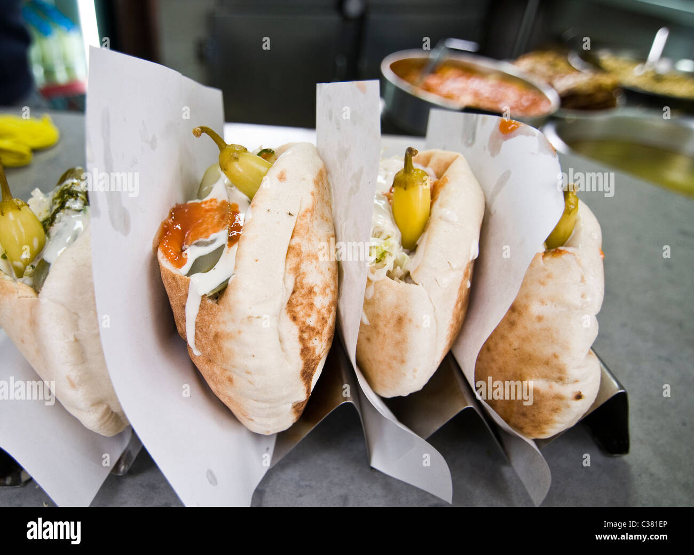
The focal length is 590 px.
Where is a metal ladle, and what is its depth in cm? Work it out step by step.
Location: (441, 53)
Edges: (414, 83), (471, 40)
Apparent size = √((471 - 414)² + (83 - 40)²) = 71 px
True size ≈ 10.4 cm
Depth = focal length · true size / apparent size = 590 · 10.4 / 71 = 86.4 cm
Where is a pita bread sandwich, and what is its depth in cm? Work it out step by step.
Location: (254, 279)
Edges: (250, 152), (260, 431)
Apparent size = √((260 - 250)² + (431 - 152)²) = 279 px
True size ≈ 13.8 cm
Depth = focal length · true size / apparent size = 590 · 13.8 / 279 = 29.2 cm
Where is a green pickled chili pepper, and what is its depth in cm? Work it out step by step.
Location: (411, 201)
Edges: (411, 147), (411, 249)
Apparent size = 249 - 147 = 102 px
True size ≈ 5.4 cm
Depth = focal length · true size / apparent size = 590 · 5.4 / 102 = 31.2 cm
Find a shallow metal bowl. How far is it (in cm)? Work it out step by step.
Location: (421, 100)
Edges: (382, 92), (553, 89)
Apparent size = √((553 - 382)² + (92 - 89)²) = 171 px
True size ≈ 21.9 cm
Depth = focal length · true size / apparent size = 590 · 21.9 / 171 = 75.6 cm
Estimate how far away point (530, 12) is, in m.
1.205
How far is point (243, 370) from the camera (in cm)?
28.0
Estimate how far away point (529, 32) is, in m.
1.236
